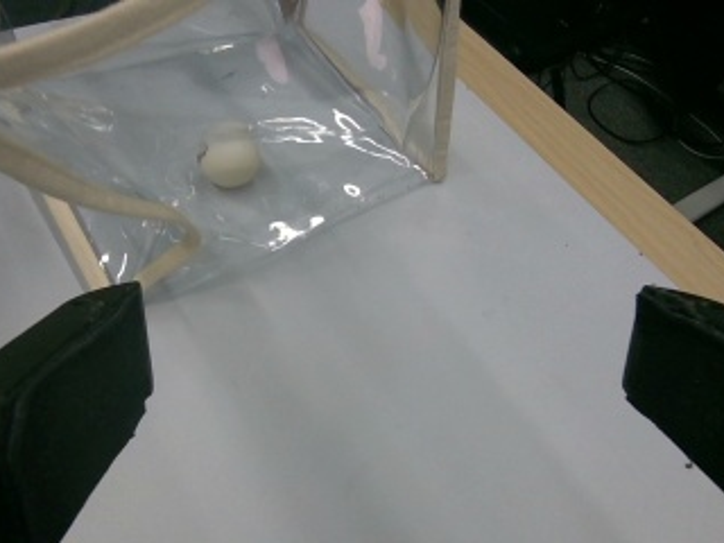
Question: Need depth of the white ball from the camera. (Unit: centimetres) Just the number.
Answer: 33.4

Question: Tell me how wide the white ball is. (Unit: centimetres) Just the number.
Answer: 4.0

